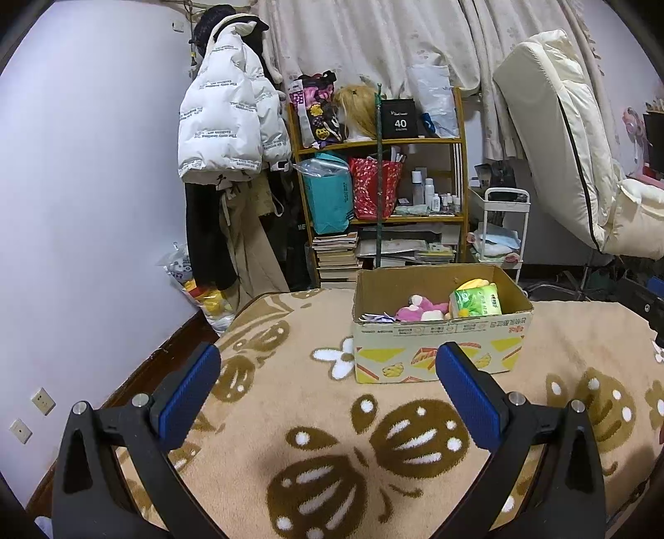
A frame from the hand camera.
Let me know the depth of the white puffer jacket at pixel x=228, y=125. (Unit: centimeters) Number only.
66.8

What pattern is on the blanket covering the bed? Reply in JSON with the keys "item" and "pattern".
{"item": "blanket", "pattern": "brown butterflies and flowers with white details on a tan background"}

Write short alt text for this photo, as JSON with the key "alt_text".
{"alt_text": "An open gripper faces a box of toys on a patterned bed, with a shelf and hanging coats behind it"}

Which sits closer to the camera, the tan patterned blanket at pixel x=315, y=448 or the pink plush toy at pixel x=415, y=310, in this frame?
tan patterned blanket

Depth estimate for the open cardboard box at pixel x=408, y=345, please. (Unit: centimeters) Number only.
28.7

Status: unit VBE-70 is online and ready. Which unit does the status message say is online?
Unit VBE-70

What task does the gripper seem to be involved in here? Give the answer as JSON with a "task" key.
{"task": "probably picking up items from, or placing them into, the open box on the bed"}

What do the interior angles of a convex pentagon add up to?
They add up to 540 degrees.

